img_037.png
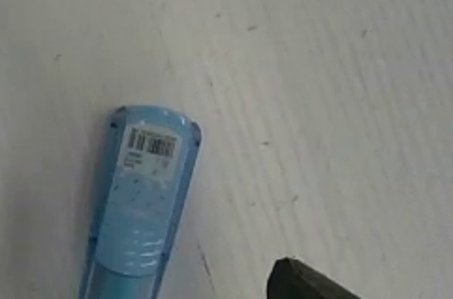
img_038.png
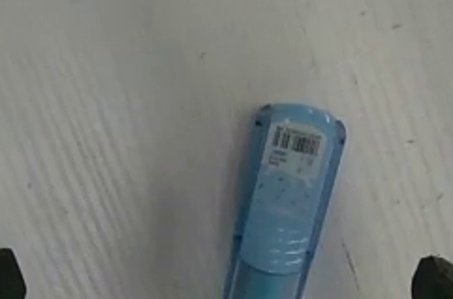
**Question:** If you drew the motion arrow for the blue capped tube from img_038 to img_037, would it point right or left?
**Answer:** Left.

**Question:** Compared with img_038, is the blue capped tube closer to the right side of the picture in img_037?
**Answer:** No.

